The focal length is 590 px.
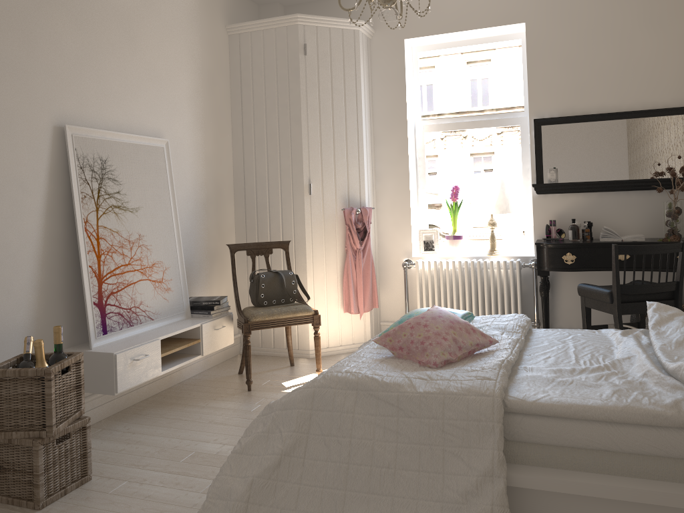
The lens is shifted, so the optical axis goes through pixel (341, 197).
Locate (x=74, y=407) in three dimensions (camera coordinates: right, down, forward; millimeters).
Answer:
(-1135, 894, 2502)

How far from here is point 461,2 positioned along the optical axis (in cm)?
467

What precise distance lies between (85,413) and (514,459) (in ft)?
7.56

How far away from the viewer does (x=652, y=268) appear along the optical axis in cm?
334

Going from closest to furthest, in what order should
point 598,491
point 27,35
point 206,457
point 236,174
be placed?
point 598,491, point 206,457, point 27,35, point 236,174

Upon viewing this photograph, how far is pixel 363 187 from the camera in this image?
15.2ft

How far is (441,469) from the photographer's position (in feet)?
6.16

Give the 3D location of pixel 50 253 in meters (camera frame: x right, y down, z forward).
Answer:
(-1.48, 0.29, 2.98)

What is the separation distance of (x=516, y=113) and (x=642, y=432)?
3.33 meters

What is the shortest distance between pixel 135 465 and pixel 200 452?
288mm

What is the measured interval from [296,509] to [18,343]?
165 centimetres

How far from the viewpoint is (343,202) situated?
4570 mm

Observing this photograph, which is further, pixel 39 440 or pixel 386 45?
pixel 386 45

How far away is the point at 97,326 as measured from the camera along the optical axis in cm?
307

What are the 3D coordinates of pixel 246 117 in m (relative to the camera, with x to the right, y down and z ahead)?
(-0.75, -0.63, 4.62)

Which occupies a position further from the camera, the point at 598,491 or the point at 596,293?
the point at 596,293

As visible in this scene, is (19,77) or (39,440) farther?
(19,77)

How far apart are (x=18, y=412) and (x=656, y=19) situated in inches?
177

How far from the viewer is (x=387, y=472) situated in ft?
6.35

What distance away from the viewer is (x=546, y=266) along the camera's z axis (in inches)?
161

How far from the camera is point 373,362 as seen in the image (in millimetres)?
2333

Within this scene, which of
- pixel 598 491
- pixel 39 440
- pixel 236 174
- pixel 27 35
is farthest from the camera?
pixel 236 174

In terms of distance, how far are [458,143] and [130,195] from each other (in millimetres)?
2694
